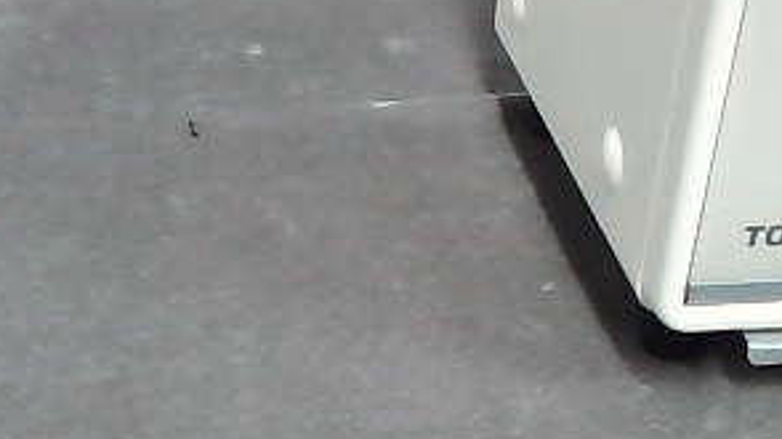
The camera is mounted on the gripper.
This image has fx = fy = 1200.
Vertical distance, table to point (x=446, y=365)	0.000 m
